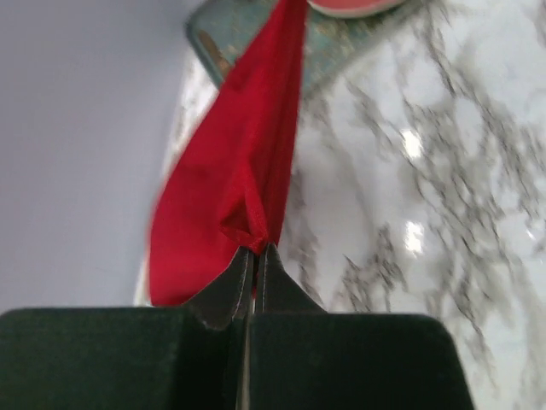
Could you estimate how far pixel (x=177, y=14) is from the camera? Report lengths in m. Just the number.
0.571

Find the distance between pixel (x=284, y=227) and the camera. Report lengths in m. Just the number.
0.413

Out of pixel (x=484, y=373) and pixel (x=324, y=188), which one is the farther away?
pixel (x=324, y=188)

So how far away from us is pixel (x=11, y=236) in this picture? Report lengths in m. Just the number.
0.335

